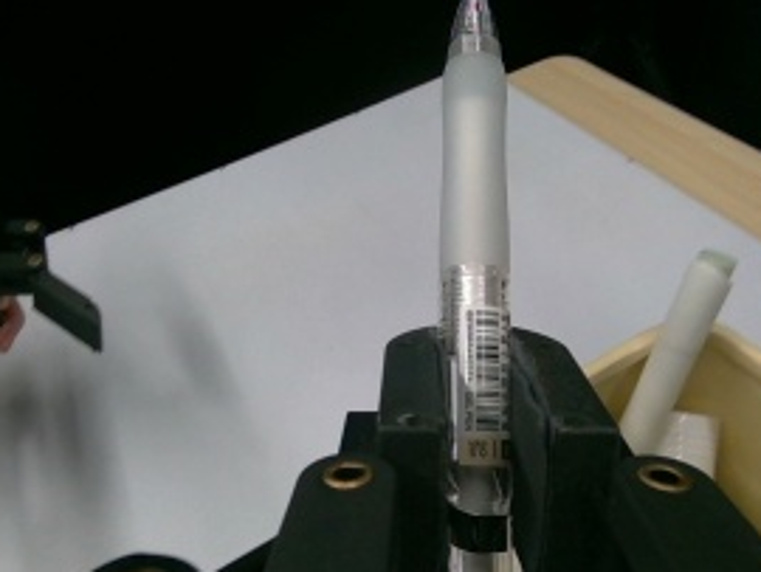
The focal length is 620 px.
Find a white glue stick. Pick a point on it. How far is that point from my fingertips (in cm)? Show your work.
Where the fingertips would meet: at (456, 368), depth ≈ 11.2 cm
White glue stick: at (706, 286), depth ≈ 16.8 cm
Ahead = object depth − fingertip depth = 16.8 − 11.2 = 5.6 cm
Right of the fingertips ≈ 7.3 cm
Down from the fingertips ≈ -1.9 cm
Total distance = √(ahead² + right² + down²) = √(5.6² + 7.3² + (-1.9)²) = 9.4 cm
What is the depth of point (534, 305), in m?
0.351
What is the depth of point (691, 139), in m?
0.462
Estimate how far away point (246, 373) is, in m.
0.353
